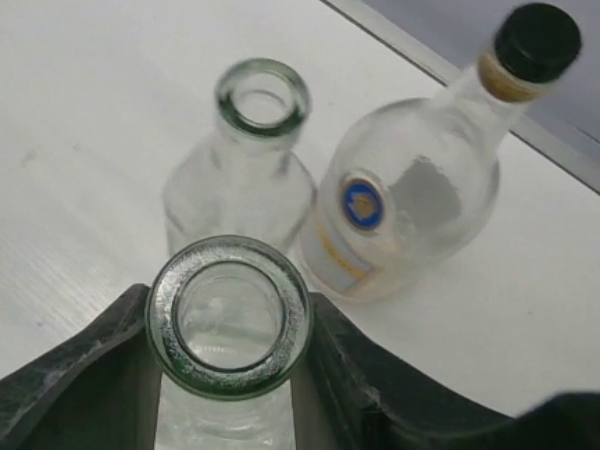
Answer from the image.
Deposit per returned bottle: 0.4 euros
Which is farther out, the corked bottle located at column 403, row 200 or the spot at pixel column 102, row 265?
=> The spot at pixel column 102, row 265.
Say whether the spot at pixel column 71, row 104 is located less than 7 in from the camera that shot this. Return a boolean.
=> False
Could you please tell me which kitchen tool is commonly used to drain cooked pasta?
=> A colander
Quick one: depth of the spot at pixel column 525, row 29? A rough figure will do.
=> 9 in.
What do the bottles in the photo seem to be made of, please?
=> They seem to be made of clear glass.
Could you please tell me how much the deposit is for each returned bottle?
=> 0.4 euros
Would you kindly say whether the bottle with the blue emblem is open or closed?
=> Closed
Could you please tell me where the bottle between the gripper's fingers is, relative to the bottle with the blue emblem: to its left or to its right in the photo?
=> To its left
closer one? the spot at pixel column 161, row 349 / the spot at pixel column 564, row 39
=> The spot at pixel column 161, row 349.
